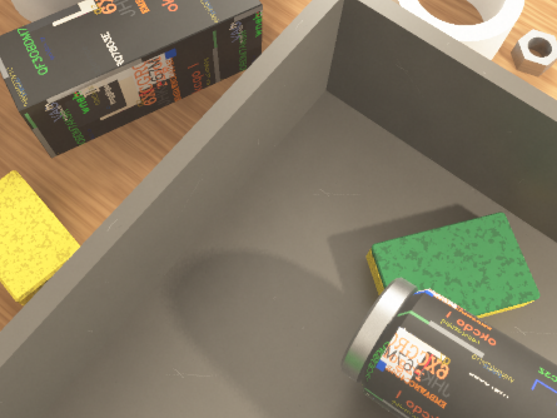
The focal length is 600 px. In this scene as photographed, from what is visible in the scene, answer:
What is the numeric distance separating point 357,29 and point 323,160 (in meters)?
0.108

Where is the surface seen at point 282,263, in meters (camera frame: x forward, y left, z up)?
(0.450, -0.003, -0.041)

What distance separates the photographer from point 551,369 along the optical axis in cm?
33.1

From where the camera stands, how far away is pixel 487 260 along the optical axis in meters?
0.429

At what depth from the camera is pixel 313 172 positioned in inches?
18.82

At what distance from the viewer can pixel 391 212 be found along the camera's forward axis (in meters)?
0.468

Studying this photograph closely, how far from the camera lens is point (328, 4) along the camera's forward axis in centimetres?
39.3

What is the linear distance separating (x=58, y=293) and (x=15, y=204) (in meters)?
0.138

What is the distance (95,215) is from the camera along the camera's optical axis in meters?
0.461

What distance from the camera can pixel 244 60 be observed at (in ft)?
1.642

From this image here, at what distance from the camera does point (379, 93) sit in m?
0.460

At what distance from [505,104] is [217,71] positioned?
0.744 feet

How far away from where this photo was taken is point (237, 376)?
419 mm

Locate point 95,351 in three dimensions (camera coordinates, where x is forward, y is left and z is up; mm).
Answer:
(415, 127, -99)

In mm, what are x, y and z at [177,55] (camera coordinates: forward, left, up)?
(447, 76, 114)
